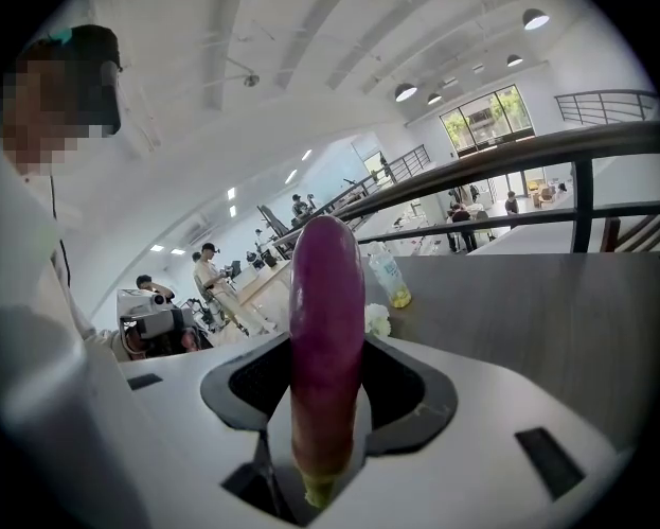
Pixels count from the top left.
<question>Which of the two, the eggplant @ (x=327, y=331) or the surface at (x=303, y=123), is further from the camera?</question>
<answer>Looks like the surface at (x=303, y=123).</answer>
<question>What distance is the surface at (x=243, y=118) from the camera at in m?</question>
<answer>Somewhere near 2.05 m.</answer>
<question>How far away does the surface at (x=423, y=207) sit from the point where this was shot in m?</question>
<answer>It's roughly 6.01 m from the lens.</answer>
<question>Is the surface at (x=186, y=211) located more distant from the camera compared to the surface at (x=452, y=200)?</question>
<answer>Nope</answer>
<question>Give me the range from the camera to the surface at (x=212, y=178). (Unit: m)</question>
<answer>It's 2.02 m away.</answer>
